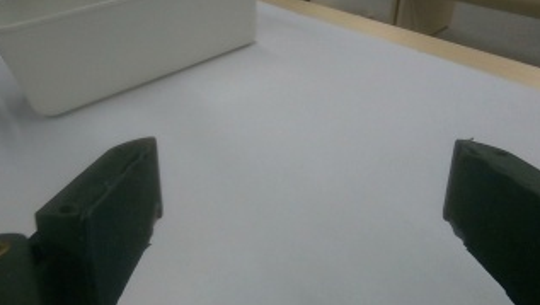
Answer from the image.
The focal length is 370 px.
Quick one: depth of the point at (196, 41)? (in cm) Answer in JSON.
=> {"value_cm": 40.4}
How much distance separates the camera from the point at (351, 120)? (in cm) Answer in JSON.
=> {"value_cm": 33.2}
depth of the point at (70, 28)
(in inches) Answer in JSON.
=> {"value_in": 12.5}
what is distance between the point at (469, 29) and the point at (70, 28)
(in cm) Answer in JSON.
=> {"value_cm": 231.2}
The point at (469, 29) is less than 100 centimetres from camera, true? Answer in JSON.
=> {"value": false}
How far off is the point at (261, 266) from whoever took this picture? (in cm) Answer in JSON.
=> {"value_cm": 22.3}
